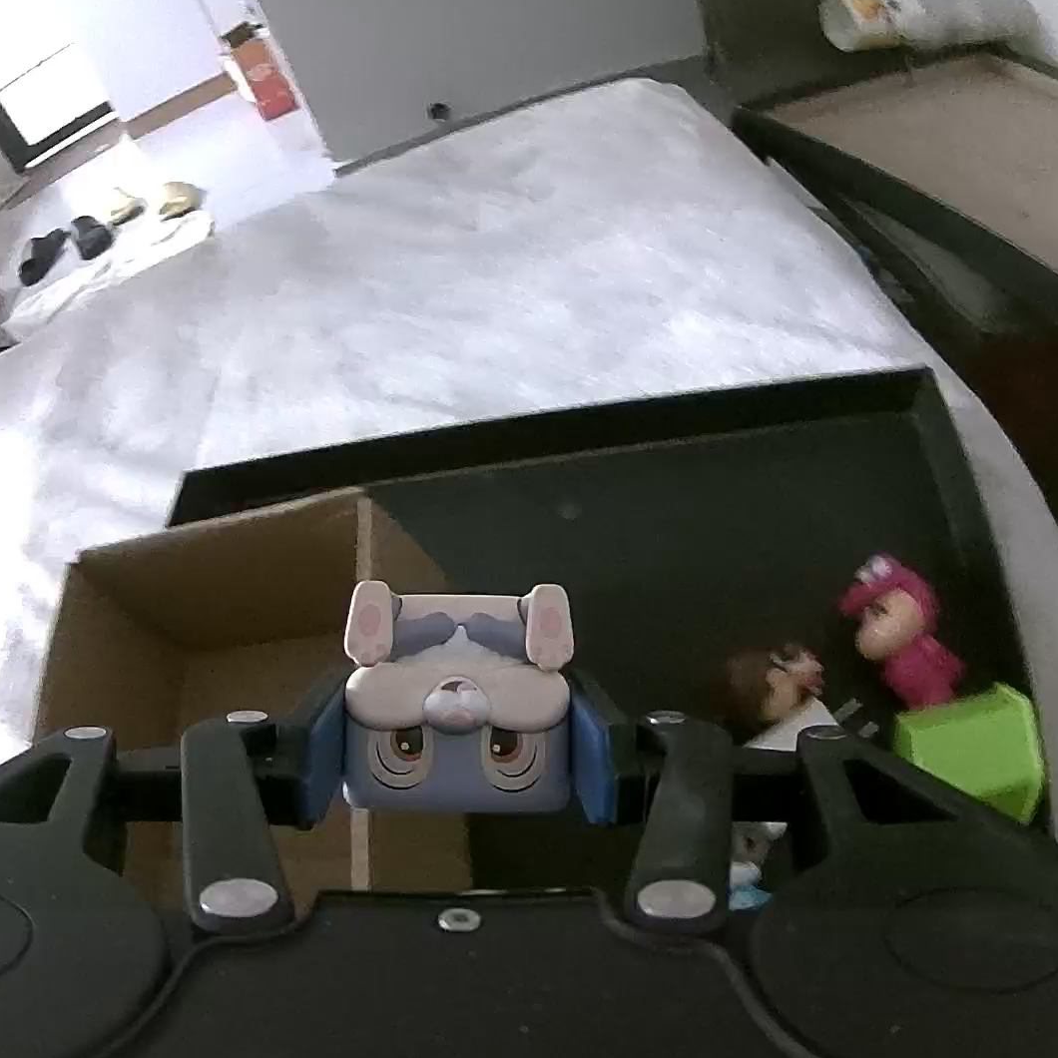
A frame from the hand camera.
Q1. Can you estimate how wide the blue rabbit-faced cube toy at (456, 727) actually is, in cm?
A1. 3.6 centimetres.

Q2. How much distance separates the camera from the blue rabbit-faced cube toy at (456, 727), in cm?
A2. 11.2 centimetres.

